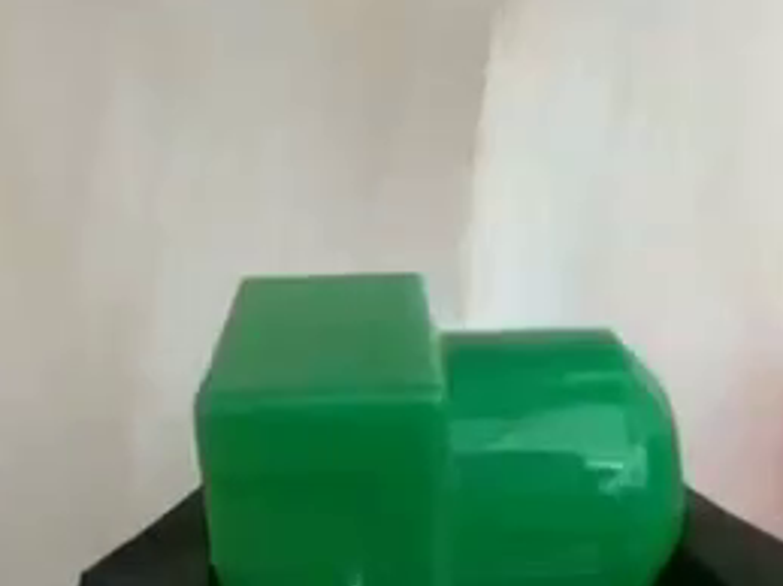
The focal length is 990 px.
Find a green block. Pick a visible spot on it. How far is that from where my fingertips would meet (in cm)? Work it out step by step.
Where the fingertips would meet: pixel (455, 502), depth ≈ 10.9 cm
Green block: pixel (439, 469), depth ≈ 7.5 cm
Forward = object depth − fingertip depth = 7.5 − 10.9 = -3.4 cm
Right of the fingertips ≈ -0.4 cm
Down from the fingertips ≈ -0.8 cm
Straight-line distance = √(forward² + right² + down²) = √((-3.4)² + (-0.4)² + (-0.8)²) = 3.5 cm
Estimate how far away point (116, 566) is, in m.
0.08
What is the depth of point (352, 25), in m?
0.25
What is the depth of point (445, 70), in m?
0.25
